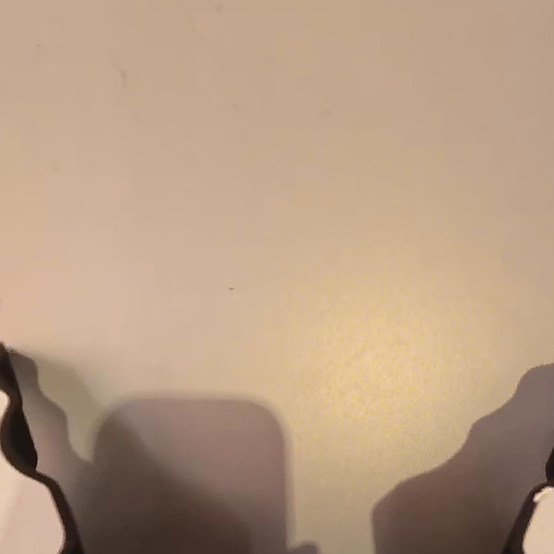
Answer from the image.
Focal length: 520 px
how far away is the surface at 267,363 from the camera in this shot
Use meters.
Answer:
About 0.13 m.
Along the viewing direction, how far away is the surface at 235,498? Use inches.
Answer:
About 5 in.
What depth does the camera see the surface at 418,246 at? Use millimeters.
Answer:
About 139 mm.
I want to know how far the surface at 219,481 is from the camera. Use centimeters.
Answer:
About 12 cm.
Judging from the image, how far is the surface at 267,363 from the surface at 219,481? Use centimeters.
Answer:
About 3 cm.
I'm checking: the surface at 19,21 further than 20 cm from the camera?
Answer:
No.
